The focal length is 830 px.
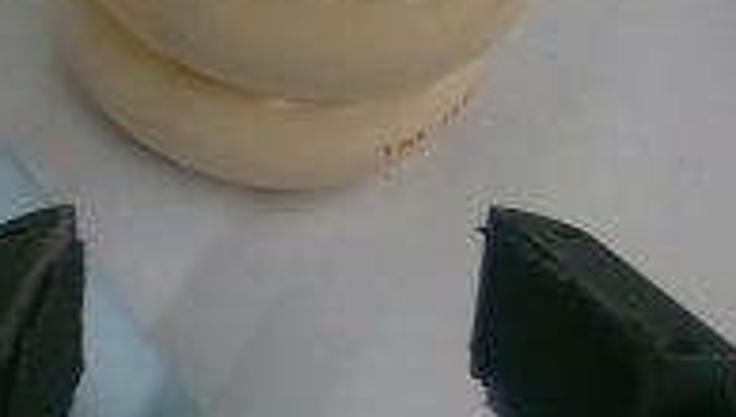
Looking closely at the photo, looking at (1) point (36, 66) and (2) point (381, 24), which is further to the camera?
(1) point (36, 66)

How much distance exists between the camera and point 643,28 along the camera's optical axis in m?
0.258

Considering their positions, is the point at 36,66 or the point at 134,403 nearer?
the point at 134,403

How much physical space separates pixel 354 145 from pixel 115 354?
66 mm

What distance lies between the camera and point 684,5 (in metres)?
0.269

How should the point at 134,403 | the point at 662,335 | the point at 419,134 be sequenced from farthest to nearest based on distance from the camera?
the point at 419,134
the point at 134,403
the point at 662,335

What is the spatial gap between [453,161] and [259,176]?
0.056 meters

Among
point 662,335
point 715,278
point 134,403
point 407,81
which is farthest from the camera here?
point 715,278

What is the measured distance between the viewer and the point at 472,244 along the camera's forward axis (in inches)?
7.97

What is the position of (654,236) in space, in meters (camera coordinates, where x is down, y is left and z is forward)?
(0.007, -0.069, 0.220)

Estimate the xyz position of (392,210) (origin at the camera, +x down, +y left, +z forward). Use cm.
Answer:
(0.0, -0.5, 20.1)

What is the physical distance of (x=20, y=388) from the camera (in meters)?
0.069

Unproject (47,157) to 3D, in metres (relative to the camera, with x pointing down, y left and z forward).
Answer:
(-0.012, 0.074, 0.180)

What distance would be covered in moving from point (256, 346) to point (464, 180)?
0.231ft

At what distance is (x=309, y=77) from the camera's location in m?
0.151

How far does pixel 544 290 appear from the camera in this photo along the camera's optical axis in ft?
0.306

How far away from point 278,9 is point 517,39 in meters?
0.117

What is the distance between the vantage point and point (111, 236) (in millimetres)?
176

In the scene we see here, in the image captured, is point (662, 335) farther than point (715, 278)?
No

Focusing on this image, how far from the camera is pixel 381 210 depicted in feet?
0.655

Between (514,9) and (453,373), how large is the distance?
0.077 m

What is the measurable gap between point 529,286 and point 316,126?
0.082 m

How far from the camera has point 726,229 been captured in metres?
0.228
